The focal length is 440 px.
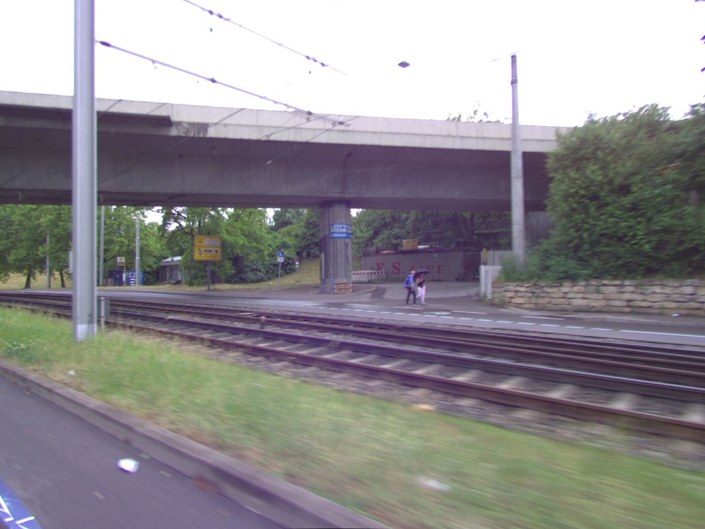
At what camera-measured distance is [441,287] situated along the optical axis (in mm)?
36445

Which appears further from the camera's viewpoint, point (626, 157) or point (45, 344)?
point (626, 157)

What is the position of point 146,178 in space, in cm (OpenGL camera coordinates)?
(-1246, 501, -2610)

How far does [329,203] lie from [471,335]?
22001mm

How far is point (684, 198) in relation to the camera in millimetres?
16949

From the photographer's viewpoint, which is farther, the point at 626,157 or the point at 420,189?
the point at 420,189

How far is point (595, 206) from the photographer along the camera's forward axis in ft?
59.5

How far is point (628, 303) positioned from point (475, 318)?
5.83 meters

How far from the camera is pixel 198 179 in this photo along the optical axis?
88.1 ft

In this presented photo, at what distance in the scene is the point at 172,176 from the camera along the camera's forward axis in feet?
86.8

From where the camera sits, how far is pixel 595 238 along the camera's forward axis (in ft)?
58.8

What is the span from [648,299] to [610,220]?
327 centimetres

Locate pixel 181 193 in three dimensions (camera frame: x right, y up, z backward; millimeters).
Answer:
(-10597, 4297, -26927)

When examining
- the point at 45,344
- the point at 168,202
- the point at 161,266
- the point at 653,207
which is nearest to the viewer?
the point at 45,344

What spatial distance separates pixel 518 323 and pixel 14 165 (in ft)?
89.2

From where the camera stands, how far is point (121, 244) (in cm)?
5479

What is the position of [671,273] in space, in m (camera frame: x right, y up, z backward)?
(12.05, -0.35, -17.04)

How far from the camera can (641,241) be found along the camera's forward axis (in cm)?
1734

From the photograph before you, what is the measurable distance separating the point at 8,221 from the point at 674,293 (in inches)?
3030

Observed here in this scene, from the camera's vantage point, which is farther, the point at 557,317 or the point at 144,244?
the point at 144,244

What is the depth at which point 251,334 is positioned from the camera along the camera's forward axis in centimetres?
1021

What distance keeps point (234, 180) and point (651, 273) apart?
22.2 meters

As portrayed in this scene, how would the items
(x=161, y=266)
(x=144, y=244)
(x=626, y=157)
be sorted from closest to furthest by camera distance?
(x=626, y=157)
(x=144, y=244)
(x=161, y=266)
